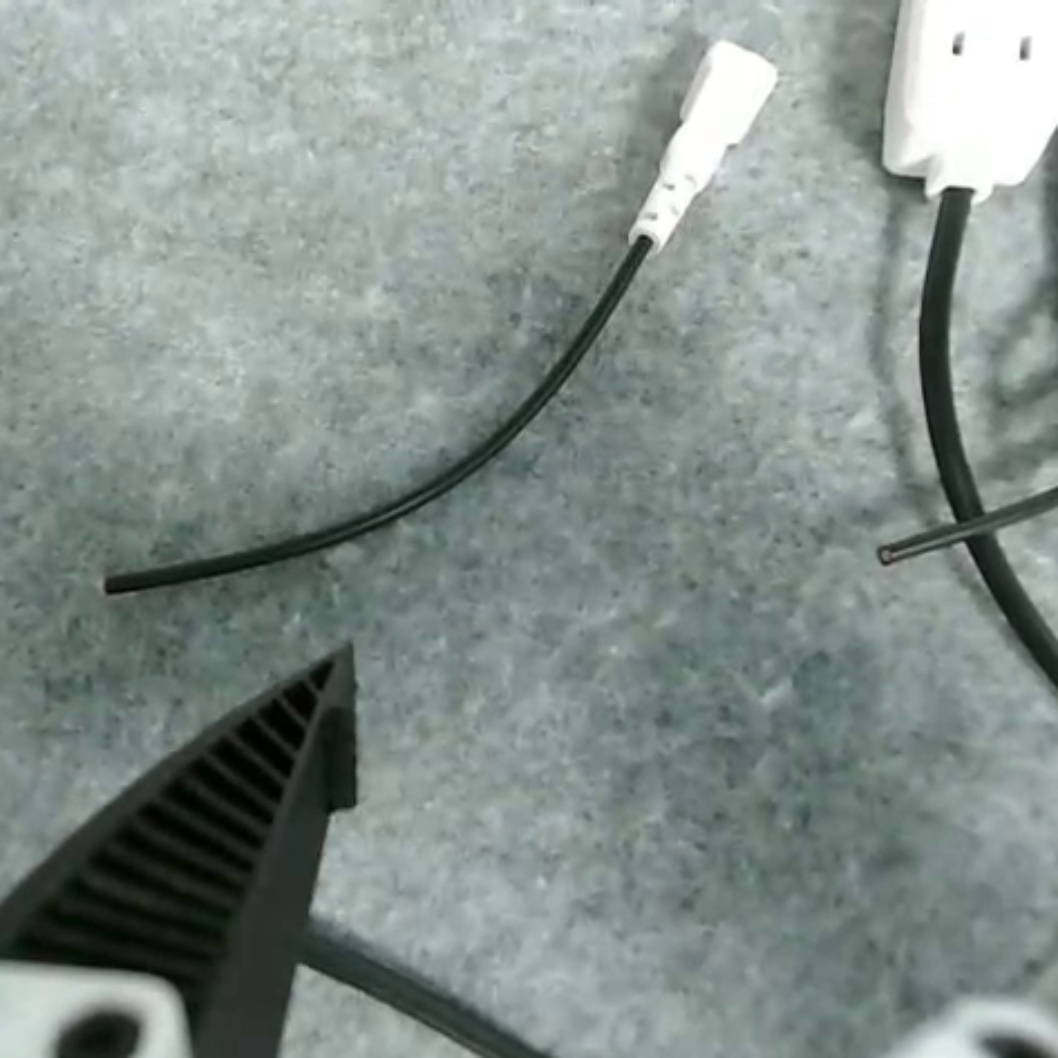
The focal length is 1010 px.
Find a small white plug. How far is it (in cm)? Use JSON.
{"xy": [737, 79], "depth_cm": 19.2}
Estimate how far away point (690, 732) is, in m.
0.177
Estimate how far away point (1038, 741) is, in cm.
17.5
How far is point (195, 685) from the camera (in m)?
0.182
